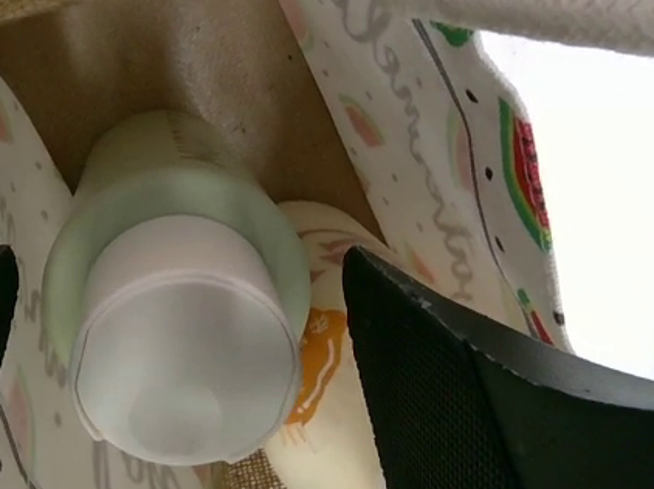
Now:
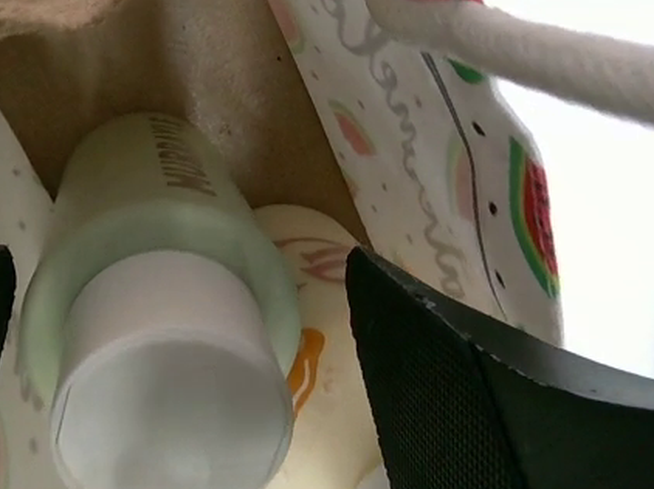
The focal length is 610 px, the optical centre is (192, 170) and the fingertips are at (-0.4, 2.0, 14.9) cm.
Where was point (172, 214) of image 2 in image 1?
[184, 182]
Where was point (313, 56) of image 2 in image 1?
[323, 52]
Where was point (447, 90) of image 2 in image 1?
[441, 61]
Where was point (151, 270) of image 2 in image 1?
[166, 230]
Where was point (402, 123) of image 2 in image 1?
[406, 106]
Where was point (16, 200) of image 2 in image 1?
[38, 191]
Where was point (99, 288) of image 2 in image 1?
[115, 252]
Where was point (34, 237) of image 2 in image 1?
[55, 223]
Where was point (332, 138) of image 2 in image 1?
[344, 135]
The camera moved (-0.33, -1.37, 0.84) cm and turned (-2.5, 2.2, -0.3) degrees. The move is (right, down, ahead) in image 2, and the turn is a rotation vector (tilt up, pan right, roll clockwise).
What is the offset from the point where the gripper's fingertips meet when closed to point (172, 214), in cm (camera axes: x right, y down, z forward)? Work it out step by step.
Same point in image 1: (184, 182)
Lens distortion: small
Without the rotation = (184, 182) rotated by (2.5, -2.2, 0.3) degrees = (161, 155)
Parallax in y = 155 - 214 = -59 px
Pixels from centre = 155 - 170 = -15 px
Depth = (focal length · move down - pixels from centre · move ahead) / parallax = (610 · (-1.37) - (-15) · 0.84) / (-59) = (-835.7 - (-12.6)) / (-59) = -823.1 / (-59) = 14.0 cm
Right of the camera = (x - centre x) · depth / focal length = (172 - 192) · 14.0 / 610 = -0.5 cm
Down from the camera = (y - centre y) · depth / focal length = (214 - 170) · 14.0 / 610 = 1.0 cm
Offset = (right, down, depth) - fingertips = (-0.5, 1.0, 14.0) - (-0.4, 2.0, 14.9) = (-0.1, -1.0, -0.9) cm
Between the fingers? maybe
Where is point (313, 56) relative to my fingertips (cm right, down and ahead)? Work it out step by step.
Same point in image 1: (323, 52)
Lens distortion: small
Without the rotation = (323, 52) rotated by (2.5, -2.2, 0.3) degrees = (300, 26)
Parallax in y = 26 - 56 = -30 px
Pixels from centre = 26 - 170 = -144 px
Depth = (focal length · move down - pixels from centre · move ahead) / parallax = (610 · (-1.37) - (-144) · 0.84) / (-30) = (-835.7 - (-120.96)) / (-30) = -714.74 / (-30) = 23.8 cm
Right of the camera = (x - centre x) · depth / focal length = (313 - 192) · 23.8 / 610 = 4.7 cm
Down from the camera = (y - centre y) · depth / focal length = (56 - 170) · 23.8 / 610 = -4.4 cm
Offset = (right, down, depth) - fingertips = (4.7, -4.4, 23.8) - (-0.4, 2.0, 14.9) = (5.1, -6.4, 8.9) cm
Between the fingers? no
